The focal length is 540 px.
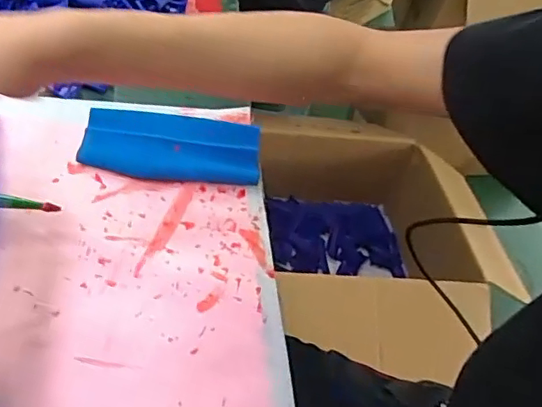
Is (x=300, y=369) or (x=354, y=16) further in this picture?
(x=354, y=16)

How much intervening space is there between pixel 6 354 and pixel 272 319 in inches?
7.79

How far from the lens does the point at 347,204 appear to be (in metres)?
1.48

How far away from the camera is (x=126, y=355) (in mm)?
394

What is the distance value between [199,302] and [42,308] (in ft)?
0.39

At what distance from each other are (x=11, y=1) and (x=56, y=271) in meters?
0.37

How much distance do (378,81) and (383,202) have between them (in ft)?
3.67

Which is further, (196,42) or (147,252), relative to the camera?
(147,252)

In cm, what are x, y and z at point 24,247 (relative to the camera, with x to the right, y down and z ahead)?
(-20.1, 3.8, 42.0)

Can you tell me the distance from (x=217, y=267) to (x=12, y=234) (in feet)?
0.57

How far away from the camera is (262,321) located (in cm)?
43.6

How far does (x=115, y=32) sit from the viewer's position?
0.31m

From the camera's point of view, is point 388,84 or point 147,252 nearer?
point 388,84

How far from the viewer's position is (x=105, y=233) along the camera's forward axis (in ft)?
1.47

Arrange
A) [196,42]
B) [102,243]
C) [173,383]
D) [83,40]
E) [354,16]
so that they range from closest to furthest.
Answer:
1. [83,40]
2. [196,42]
3. [173,383]
4. [102,243]
5. [354,16]

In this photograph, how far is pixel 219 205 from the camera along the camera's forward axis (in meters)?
0.50

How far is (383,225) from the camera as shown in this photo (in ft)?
4.82

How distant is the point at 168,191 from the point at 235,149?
0.08 m

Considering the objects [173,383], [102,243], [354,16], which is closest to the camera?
[173,383]

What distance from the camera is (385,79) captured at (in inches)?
14.90

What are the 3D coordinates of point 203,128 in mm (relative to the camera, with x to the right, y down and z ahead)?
(-69, -75, 539)

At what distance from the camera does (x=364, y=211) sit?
1478mm

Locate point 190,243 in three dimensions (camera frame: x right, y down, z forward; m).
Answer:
(-0.071, 0.034, 0.468)
